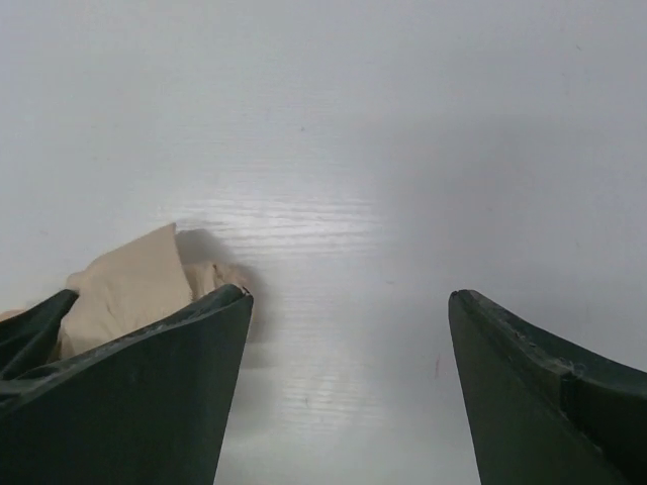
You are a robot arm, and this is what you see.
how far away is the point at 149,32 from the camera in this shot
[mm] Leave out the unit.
340
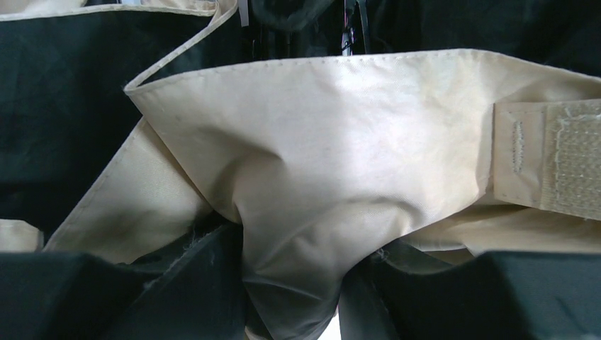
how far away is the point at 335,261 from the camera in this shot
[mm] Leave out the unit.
83
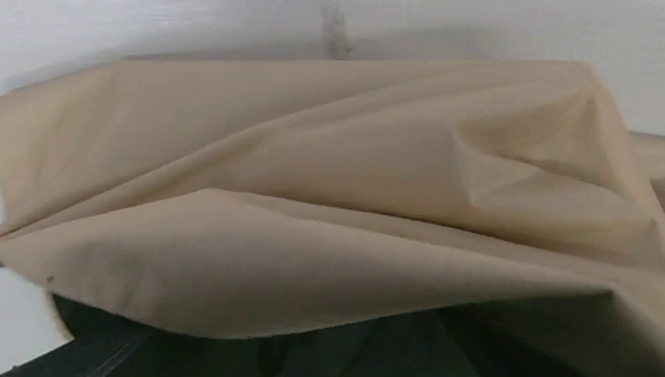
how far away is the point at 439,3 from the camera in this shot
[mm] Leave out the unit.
162
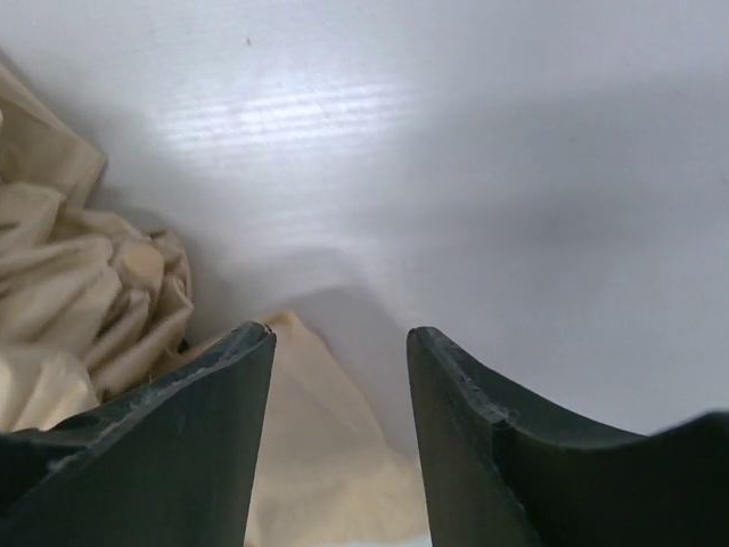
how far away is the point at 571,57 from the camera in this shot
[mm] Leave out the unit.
202
